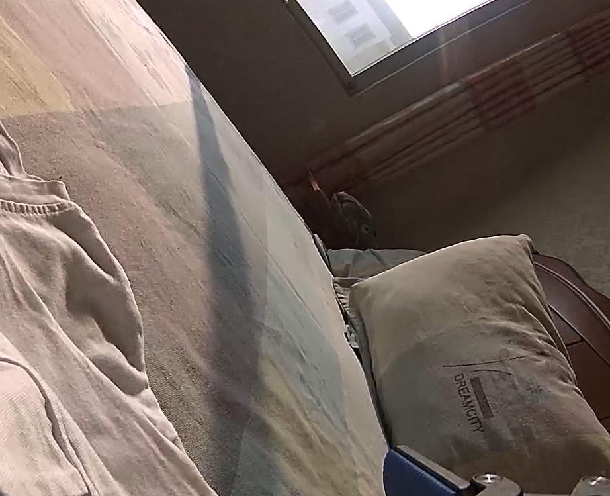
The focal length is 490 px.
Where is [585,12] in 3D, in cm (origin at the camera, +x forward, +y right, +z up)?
(218.6, 158.1, 135.3)

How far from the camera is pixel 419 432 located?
63.9 cm

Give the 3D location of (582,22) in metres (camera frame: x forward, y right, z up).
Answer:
(2.107, 1.482, 1.228)

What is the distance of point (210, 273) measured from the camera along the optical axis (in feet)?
1.305

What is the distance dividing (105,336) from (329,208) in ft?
4.989

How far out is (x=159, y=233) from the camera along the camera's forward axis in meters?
0.352

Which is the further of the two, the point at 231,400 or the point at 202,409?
the point at 231,400

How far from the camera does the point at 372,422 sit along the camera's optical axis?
0.654m

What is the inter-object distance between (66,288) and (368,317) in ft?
2.590

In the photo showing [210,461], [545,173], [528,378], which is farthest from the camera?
[545,173]

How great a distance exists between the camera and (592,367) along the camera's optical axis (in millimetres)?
913

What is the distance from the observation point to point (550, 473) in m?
0.521

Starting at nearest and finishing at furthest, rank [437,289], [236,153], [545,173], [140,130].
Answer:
[140,130] → [437,289] → [236,153] → [545,173]

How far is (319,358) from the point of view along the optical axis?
58.5cm

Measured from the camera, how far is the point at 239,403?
1.022ft

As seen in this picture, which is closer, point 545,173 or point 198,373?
point 198,373

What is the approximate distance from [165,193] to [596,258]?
4.769 ft

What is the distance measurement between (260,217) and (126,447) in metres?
0.636

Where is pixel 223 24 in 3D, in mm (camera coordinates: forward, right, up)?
(2125, -338, 1053)

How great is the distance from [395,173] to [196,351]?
6.860ft

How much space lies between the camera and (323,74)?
2245mm

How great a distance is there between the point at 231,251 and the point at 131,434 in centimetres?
31.2

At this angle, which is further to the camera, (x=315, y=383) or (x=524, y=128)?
(x=524, y=128)
